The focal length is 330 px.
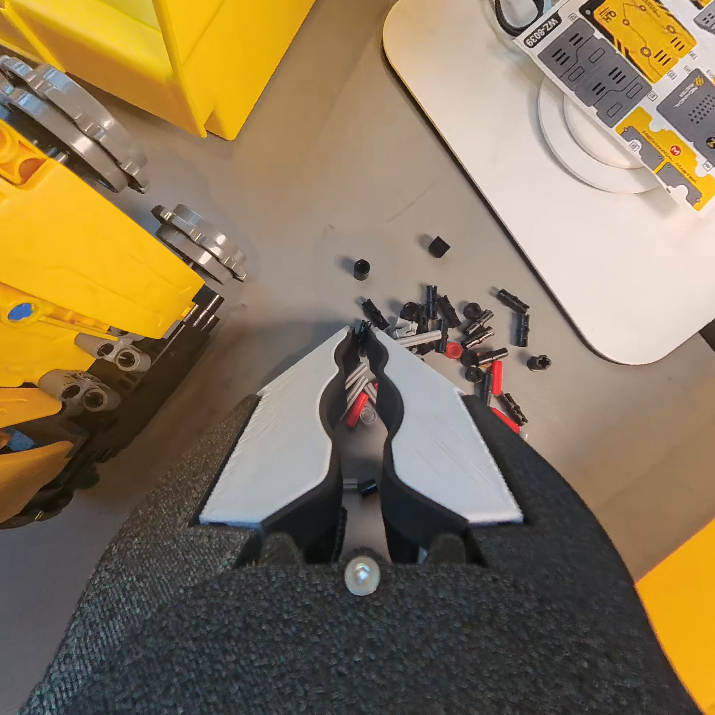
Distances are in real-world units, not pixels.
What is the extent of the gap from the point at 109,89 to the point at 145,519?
16.1 centimetres

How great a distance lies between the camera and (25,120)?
3.80 inches

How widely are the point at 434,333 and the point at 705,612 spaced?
0.481ft

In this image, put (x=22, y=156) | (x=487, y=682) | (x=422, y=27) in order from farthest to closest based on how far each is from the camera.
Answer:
(x=422, y=27) → (x=22, y=156) → (x=487, y=682)

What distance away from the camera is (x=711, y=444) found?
15.6 cm

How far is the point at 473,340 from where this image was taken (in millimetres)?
153

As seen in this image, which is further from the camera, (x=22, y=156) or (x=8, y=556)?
(x=8, y=556)

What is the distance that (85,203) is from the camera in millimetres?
67

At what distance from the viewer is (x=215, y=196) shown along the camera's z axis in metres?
0.161

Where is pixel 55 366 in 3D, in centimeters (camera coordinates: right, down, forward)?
(-9.3, 0.3, 10.4)

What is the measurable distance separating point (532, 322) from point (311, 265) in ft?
0.367

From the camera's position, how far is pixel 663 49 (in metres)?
0.170

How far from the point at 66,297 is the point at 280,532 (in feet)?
0.220

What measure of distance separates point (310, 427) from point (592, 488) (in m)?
0.148

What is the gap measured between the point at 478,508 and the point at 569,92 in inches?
8.10

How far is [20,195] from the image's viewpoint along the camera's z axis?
6.0 cm

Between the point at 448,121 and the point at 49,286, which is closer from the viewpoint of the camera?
the point at 49,286

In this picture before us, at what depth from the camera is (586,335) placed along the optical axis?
0.157 meters

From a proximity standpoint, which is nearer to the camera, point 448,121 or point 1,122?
point 1,122

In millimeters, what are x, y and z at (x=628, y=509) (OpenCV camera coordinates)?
(130, 73, 151)

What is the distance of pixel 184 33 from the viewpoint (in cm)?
10.4

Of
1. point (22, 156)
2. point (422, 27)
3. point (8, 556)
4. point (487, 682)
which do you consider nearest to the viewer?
point (487, 682)

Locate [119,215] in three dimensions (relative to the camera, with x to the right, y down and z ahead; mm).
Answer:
(-51, -30, 73)
